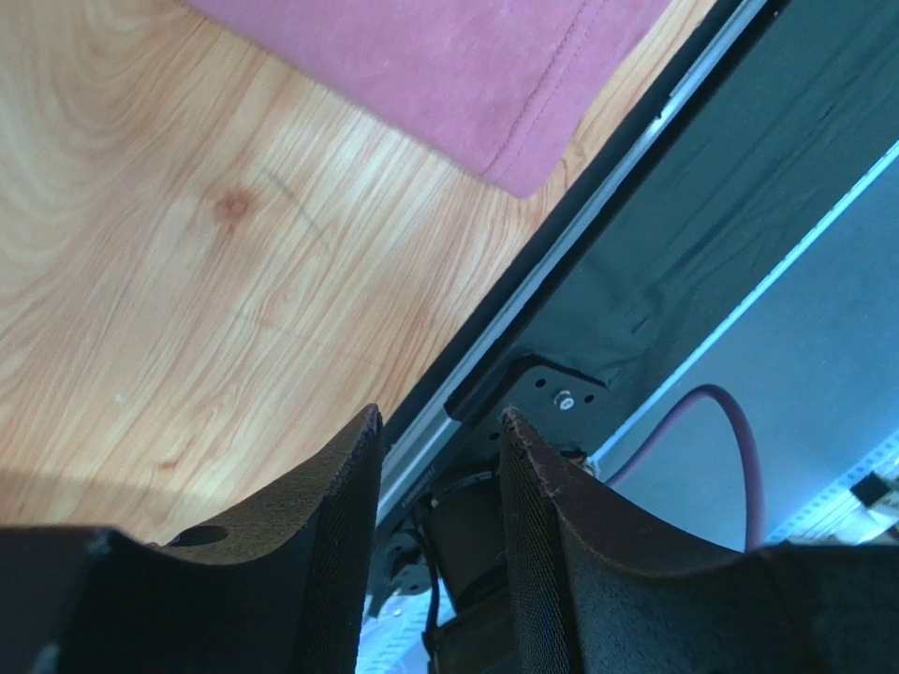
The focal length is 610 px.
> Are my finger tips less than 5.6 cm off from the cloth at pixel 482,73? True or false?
False.
